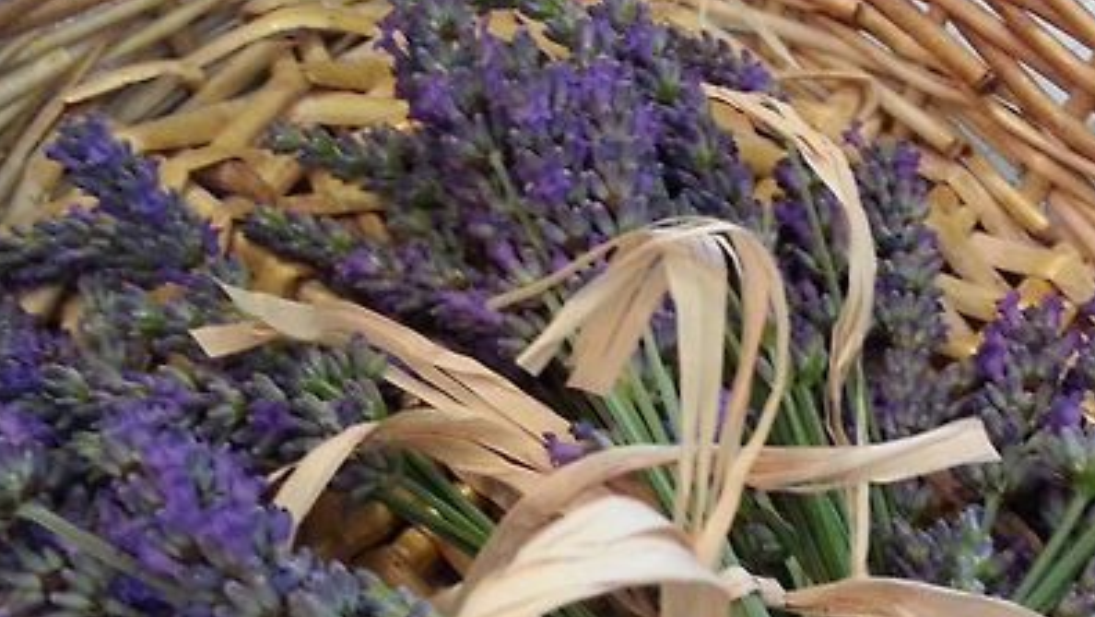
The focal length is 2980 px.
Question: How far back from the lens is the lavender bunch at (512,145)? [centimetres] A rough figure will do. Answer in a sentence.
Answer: From the viewpoint of this photo, the lavender bunch at (512,145) is 55 cm away.

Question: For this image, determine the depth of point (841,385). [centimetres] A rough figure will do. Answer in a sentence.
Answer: From the lens, point (841,385) is about 55 cm away.

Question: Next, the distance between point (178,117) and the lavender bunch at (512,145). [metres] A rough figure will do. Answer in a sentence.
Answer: The distance of point (178,117) from the lavender bunch at (512,145) is about 0.12 m.

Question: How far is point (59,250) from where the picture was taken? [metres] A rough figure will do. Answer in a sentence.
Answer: Relative to the camera, point (59,250) sits at a depth of 0.57 m.

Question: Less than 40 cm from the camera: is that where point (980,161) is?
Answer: Nope.

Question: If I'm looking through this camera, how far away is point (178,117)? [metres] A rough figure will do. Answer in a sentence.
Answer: From the lens, point (178,117) is about 0.64 m away.

